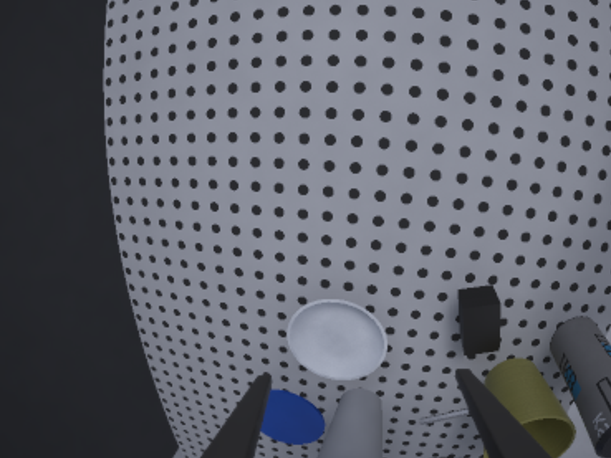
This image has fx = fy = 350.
Query: Can you tell how far the bowl at pixel x=336, y=339 is from the camera (m)?
Result: 0.320 m
Query: How far does the camera sit from the coaster at pixel x=292, y=419 (m)?
Result: 0.375 m
Query: Judging from the image, how far is the spot at x=591, y=364 from the block at pixel x=479, y=319 (m)?
Result: 0.105 m
Query: Say how far the cup at pixel x=351, y=453 is from the can at pixel x=601, y=389. Measure in m.
Result: 0.206 m
Query: what is distance between the bowl at pixel x=336, y=339 and the coaster at pixel x=292, y=419
Measure in m.
Result: 0.139 m
Query: please estimate depth for the spot at x=274, y=437
Measure in m.
Result: 0.396 m
Query: Which object lies further away from the lens, the cup at pixel x=351, y=453 or the can at pixel x=601, y=389?
Result: the cup
